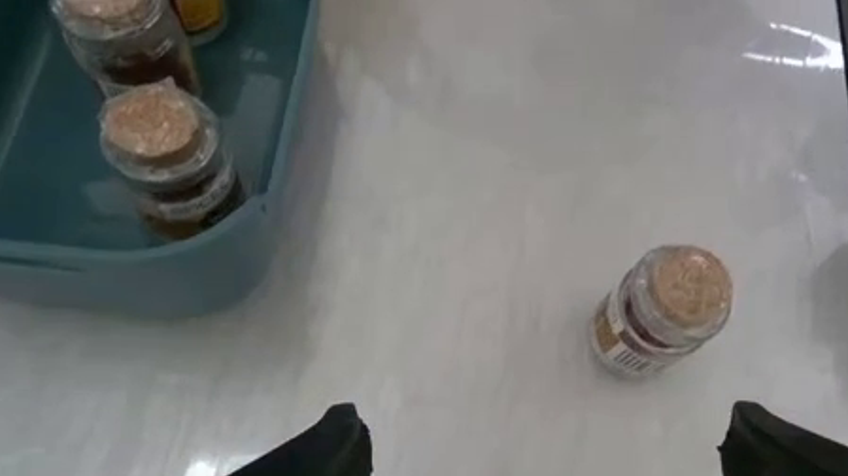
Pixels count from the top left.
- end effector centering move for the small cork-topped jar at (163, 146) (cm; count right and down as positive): -11.5, -4.5
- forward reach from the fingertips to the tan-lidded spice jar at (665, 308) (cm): 10.9
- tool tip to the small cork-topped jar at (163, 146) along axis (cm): 10.6
